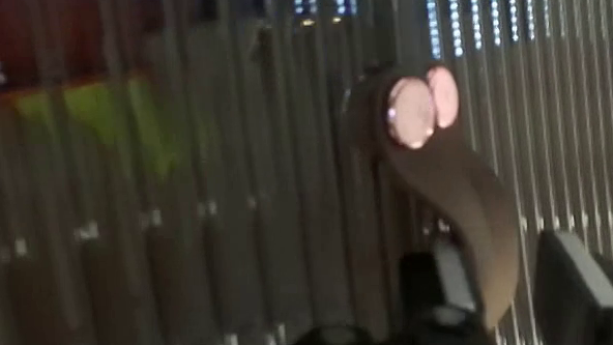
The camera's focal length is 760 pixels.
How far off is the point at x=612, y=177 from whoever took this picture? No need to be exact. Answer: ~0.29 meters
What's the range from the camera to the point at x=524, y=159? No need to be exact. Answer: ~0.26 meters
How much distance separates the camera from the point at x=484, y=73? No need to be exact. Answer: ~0.24 meters
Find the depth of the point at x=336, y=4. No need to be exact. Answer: ~0.20 meters
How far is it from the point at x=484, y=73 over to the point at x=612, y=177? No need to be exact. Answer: ~0.09 meters
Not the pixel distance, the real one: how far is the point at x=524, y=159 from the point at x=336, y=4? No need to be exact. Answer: ~0.10 meters
